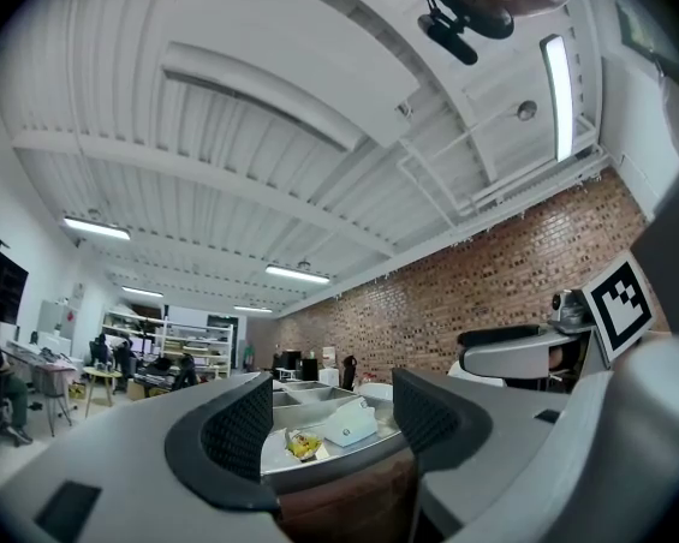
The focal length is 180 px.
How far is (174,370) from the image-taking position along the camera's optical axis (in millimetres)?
1596

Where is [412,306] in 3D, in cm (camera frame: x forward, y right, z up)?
(272.8, 116.3, -55.4)

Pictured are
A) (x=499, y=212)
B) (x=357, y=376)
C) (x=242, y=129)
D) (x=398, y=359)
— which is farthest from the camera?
(x=357, y=376)

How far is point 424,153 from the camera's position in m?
1.589

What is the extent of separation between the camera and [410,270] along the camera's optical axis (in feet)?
9.727

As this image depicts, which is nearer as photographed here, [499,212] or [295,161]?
[295,161]

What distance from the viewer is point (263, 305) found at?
520.1cm

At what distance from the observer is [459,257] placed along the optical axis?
2398mm

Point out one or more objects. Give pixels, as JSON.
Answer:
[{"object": "cloth", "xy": [355, 524]}]

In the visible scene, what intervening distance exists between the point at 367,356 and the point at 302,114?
11.188 feet

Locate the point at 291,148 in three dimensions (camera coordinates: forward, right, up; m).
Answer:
(1.505, -0.443, 1.164)

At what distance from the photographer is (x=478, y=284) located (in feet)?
6.877

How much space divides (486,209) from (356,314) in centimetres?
290.1

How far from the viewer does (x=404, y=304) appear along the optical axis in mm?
2850

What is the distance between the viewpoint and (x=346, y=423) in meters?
0.383

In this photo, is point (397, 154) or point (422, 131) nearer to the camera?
point (422, 131)

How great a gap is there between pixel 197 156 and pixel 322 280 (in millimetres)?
2637

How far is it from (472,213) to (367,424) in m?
2.928
